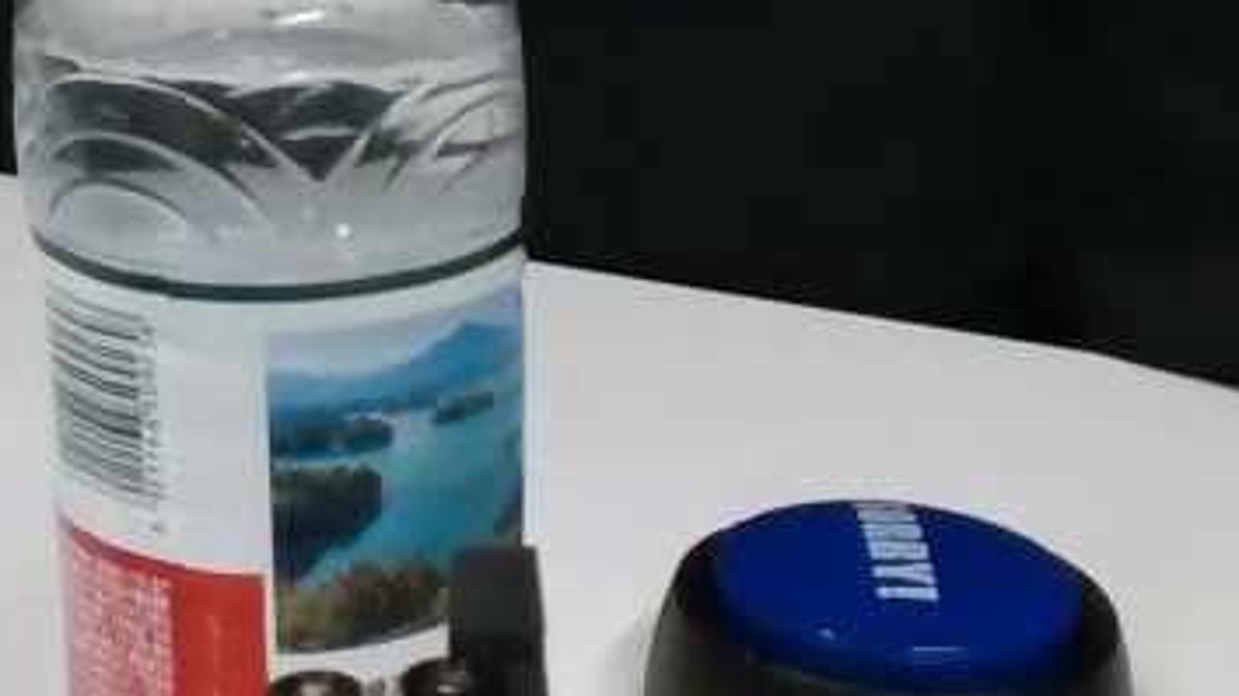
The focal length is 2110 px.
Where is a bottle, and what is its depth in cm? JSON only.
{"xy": [264, 26], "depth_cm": 23.6}
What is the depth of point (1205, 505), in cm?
50.4
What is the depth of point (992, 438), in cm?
54.2
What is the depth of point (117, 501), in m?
0.257
